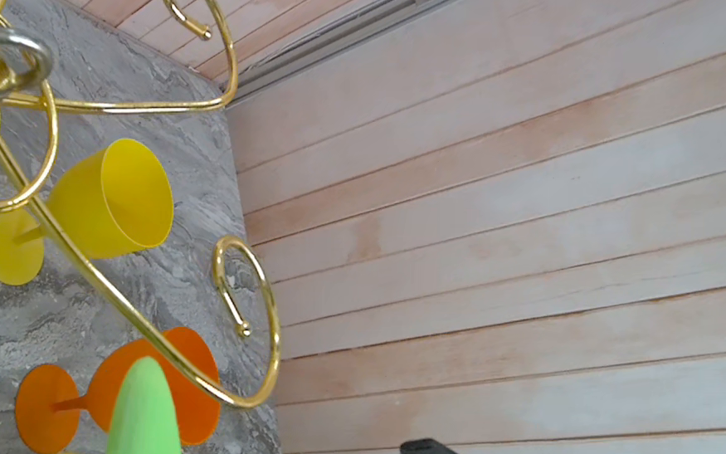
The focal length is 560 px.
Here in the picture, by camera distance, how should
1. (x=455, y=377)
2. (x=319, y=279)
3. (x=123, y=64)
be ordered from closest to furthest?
(x=123, y=64) < (x=455, y=377) < (x=319, y=279)

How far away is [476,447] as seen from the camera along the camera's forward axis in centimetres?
83.5

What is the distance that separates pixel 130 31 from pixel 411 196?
0.465 meters

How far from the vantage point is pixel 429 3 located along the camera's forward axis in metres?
0.858

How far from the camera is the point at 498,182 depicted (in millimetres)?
839

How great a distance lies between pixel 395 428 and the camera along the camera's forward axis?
0.867m

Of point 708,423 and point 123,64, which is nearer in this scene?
point 123,64

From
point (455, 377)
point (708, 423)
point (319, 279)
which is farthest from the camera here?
point (319, 279)

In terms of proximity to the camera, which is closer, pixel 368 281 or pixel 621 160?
pixel 621 160

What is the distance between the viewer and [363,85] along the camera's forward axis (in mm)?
899

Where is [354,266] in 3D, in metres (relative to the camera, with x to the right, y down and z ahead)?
(-0.021, 0.056, 0.893)

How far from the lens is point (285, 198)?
36.60 inches

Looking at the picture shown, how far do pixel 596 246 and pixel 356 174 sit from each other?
312 millimetres

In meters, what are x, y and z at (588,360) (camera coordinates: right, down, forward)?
(0.254, 0.152, 0.804)

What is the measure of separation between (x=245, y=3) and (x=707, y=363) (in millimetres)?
679

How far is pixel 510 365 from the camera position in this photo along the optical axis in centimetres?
82.8

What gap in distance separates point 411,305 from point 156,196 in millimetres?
505

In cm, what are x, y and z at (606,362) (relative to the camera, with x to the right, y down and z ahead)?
(27.1, 15.1, 79.9)

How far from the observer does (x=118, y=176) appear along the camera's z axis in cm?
42.3

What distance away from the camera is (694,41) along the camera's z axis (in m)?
0.786

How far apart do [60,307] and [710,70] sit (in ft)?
2.492

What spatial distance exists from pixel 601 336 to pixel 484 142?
26.3cm

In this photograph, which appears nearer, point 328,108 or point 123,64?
point 123,64
